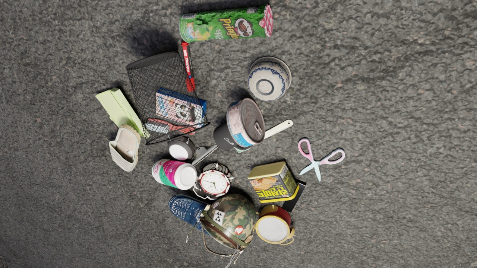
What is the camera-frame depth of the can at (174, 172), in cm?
116.3
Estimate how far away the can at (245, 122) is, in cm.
93.7
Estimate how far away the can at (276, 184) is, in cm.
107.8
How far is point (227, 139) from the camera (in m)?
0.976
